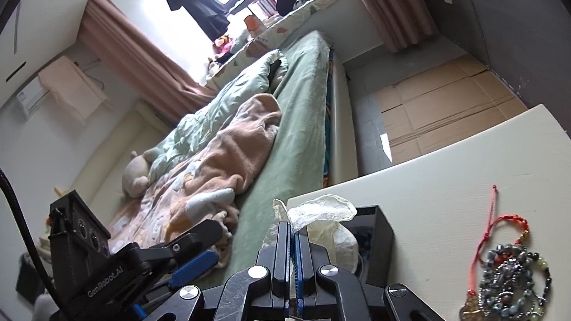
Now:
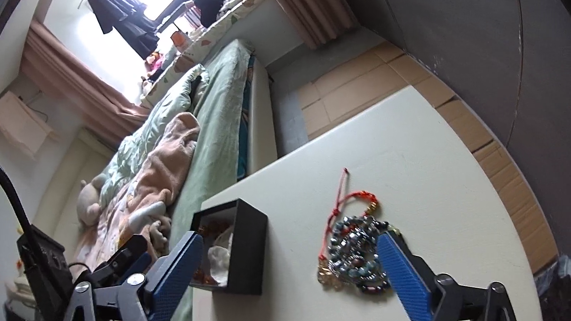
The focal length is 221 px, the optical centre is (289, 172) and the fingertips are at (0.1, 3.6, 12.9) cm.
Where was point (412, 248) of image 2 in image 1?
[554, 285]
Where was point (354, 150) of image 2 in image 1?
[487, 168]
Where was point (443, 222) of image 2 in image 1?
out of view
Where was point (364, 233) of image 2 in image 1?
[519, 265]
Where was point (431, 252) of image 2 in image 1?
out of view
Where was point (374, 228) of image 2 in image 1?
[530, 260]
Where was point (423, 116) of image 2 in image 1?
[560, 140]
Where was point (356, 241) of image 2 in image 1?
[512, 274]
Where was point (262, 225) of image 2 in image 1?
[389, 243]
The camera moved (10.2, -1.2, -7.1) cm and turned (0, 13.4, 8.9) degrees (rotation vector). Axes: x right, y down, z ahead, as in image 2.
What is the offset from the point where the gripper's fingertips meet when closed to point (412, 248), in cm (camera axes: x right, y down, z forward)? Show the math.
Same point in image 1: (554, 285)
Lens distortion: too large to triangulate
Depth by eye ≈ 17.7 cm
Right of the camera ≈ 11.7 cm
Down from the camera ≈ 7.2 cm
Offset = (right, down, depth) − fingertips = (11.7, 7.2, 17.7) − (0.1, 3.6, 12.9) = (11.6, 3.6, 4.8) cm
Would the fingertips close on that exact spot? no
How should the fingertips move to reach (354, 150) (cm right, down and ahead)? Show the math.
Same point in image 1: (487, 168)
Lens distortion: too large to triangulate
Depth by eye ≈ 28.1 cm
Right of the camera ≈ 8.5 cm
Down from the camera ≈ -2.8 cm
Offset = (right, down, depth) − fingertips = (8.5, -2.8, 28.1) − (0.1, 3.6, 12.9) = (8.4, -6.4, 15.2) cm
Would the fingertips close on that exact spot? no
